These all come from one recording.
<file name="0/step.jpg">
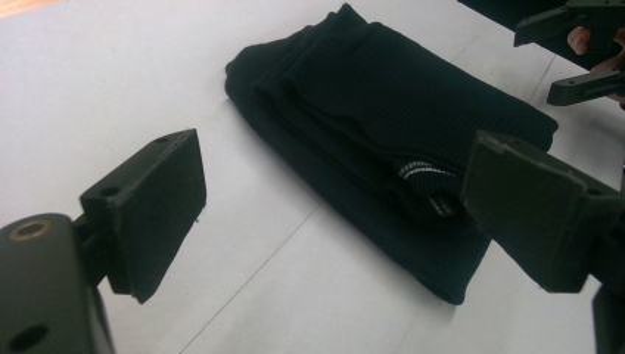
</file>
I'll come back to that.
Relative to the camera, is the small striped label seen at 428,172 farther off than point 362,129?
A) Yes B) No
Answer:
B
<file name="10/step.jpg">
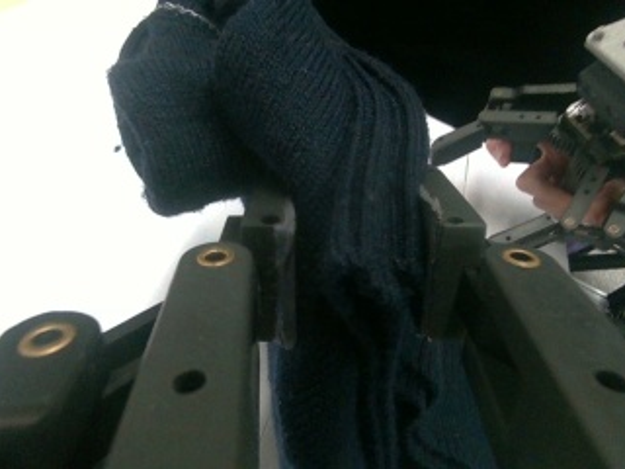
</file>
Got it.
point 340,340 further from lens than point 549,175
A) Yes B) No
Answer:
B
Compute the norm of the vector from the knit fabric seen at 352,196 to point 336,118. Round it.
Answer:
2 cm
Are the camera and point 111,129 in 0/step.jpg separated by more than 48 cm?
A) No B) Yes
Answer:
A
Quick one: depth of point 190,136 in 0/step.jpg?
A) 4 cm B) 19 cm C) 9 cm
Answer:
C
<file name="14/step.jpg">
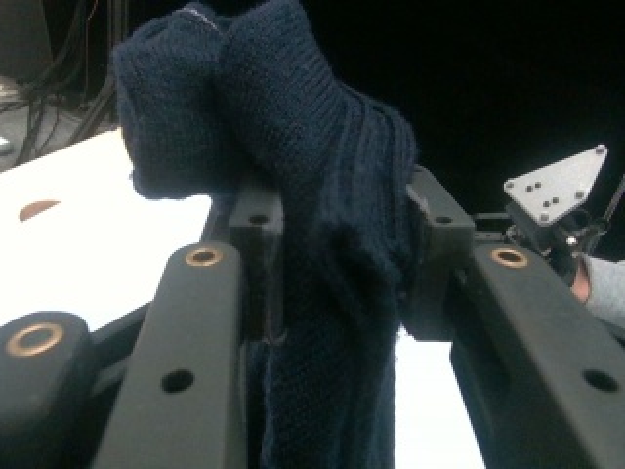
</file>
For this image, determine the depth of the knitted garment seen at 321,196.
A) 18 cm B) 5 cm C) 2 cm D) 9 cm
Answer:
D
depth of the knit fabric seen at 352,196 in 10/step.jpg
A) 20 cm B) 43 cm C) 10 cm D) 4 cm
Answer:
C
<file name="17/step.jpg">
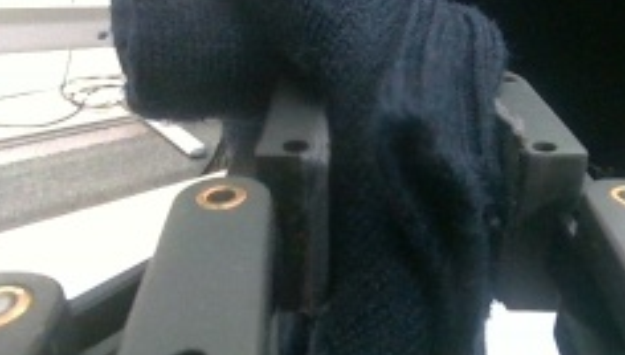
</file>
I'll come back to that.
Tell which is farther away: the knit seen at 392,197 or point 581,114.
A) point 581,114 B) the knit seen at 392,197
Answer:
A
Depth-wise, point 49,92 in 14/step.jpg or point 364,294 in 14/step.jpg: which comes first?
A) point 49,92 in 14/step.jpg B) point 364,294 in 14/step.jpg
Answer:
B
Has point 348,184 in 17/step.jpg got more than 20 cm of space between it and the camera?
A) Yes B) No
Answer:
B
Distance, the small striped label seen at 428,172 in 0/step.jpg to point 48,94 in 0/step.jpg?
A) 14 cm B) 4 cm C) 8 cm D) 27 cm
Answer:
D
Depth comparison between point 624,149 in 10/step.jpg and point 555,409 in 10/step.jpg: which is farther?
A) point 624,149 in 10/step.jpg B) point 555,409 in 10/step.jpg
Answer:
A
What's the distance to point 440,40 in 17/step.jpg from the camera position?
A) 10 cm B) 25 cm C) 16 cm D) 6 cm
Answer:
A
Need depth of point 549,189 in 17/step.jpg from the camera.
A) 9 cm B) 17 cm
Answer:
A
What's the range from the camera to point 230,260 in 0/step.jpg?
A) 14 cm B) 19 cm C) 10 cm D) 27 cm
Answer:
B
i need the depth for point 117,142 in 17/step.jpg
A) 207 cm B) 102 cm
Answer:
A
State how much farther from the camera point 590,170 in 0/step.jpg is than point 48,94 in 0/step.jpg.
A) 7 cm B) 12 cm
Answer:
A
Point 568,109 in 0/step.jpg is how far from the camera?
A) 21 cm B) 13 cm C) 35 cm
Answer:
C
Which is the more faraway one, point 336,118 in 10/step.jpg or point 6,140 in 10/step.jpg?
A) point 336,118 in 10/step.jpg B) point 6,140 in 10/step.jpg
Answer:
B
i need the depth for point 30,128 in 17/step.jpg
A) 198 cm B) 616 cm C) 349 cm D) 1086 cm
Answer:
A
